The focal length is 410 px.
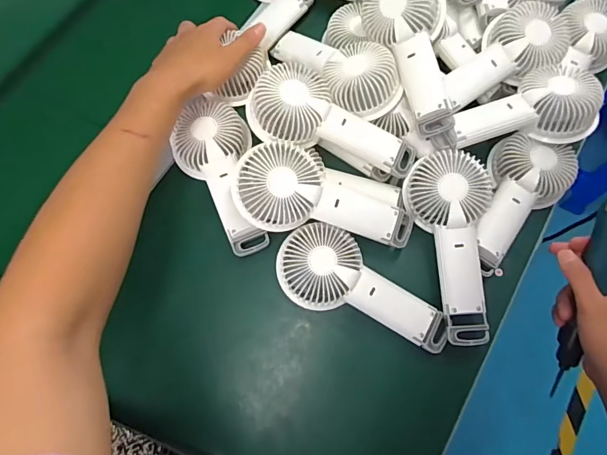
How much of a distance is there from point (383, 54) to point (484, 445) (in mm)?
939

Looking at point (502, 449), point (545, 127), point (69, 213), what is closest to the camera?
point (69, 213)

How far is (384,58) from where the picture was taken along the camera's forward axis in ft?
1.39

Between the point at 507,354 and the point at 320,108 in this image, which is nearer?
the point at 320,108

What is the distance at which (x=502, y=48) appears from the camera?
0.43m

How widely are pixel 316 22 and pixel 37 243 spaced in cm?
40.4

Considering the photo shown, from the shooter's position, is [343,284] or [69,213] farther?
[343,284]

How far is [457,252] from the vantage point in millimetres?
401

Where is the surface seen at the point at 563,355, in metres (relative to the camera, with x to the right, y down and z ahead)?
(0.264, 0.129, 0.419)

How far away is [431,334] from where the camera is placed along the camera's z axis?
40.6 cm

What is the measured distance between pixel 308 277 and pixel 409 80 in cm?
23.1

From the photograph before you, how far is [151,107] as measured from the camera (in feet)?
1.17

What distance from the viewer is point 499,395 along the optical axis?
979 millimetres

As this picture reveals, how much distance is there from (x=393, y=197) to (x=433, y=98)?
0.363ft

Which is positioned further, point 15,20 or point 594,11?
point 15,20

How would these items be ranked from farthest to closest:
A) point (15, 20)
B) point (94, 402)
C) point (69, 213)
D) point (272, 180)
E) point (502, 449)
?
1. point (502, 449)
2. point (15, 20)
3. point (272, 180)
4. point (69, 213)
5. point (94, 402)

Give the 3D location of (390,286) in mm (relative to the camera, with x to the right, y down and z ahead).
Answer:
(86, 57, 406)

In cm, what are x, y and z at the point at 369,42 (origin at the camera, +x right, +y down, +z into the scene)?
(7.2, -19.9, 43.1)

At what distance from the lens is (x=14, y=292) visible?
265mm

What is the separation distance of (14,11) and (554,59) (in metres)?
0.73

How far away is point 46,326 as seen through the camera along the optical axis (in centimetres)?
25.7

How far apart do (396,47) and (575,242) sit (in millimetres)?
273

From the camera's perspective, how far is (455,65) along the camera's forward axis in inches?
17.89
